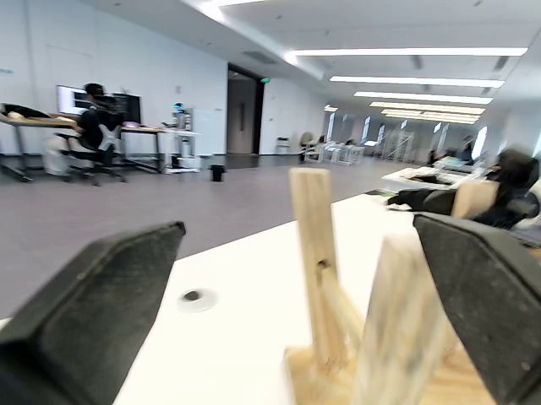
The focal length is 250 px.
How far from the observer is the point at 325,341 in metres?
0.250

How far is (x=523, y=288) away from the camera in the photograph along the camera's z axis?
52 millimetres

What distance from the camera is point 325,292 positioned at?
0.764 ft

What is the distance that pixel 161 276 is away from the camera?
8.2 cm

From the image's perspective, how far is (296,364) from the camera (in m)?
0.278

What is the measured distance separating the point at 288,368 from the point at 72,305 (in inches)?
11.06

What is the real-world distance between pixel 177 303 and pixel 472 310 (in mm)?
388

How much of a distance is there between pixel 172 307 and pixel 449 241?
0.382 metres

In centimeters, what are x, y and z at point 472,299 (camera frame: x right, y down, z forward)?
(4.9, 2.2, 6.6)

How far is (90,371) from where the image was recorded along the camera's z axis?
0.055m

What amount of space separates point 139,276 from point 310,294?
192 millimetres

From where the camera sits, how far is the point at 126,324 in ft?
0.212

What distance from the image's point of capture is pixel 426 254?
91 millimetres

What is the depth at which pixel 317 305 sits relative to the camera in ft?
0.790

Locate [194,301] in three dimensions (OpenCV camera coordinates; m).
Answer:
(-0.136, 0.130, 0.385)

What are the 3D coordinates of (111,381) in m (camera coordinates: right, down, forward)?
(-0.041, 0.040, 0.061)
